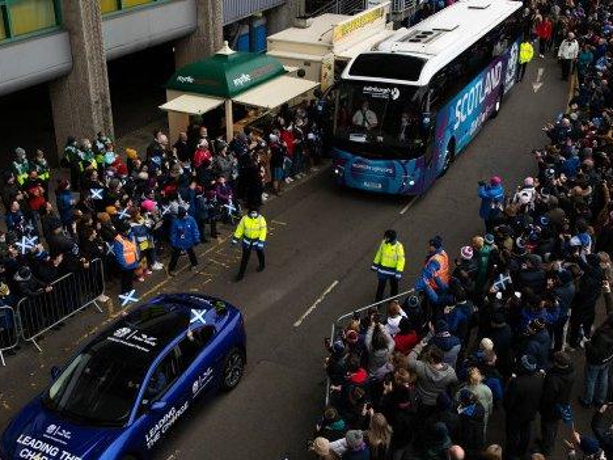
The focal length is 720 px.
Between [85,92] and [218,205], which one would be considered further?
[85,92]

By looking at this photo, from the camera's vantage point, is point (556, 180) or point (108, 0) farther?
point (108, 0)

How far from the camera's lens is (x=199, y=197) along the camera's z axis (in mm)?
14630

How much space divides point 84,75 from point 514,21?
540 inches

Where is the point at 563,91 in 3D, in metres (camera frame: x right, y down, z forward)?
(8.91, -4.81, 25.28)

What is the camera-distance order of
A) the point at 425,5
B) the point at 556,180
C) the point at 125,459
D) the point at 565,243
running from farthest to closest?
the point at 425,5, the point at 556,180, the point at 565,243, the point at 125,459

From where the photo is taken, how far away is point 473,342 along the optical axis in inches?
457

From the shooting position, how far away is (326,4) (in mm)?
29585

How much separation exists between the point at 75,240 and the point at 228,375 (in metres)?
4.74

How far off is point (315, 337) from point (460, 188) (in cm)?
764

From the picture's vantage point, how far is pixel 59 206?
14296 mm

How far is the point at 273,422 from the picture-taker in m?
9.98

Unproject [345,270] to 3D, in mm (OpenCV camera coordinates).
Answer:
(752, 793, 14078)

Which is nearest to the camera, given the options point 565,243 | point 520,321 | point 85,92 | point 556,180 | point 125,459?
point 125,459

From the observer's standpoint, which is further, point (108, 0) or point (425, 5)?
point (425, 5)

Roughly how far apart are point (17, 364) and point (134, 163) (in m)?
5.81

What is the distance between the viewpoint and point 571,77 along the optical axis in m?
26.4

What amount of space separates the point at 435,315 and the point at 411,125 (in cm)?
609

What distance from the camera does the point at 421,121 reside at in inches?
616

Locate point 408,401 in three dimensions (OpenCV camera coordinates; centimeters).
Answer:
(116, 197, 829)

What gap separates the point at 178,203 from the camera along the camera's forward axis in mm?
13829

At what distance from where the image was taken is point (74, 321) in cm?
1234

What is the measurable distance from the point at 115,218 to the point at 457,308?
6.71 meters
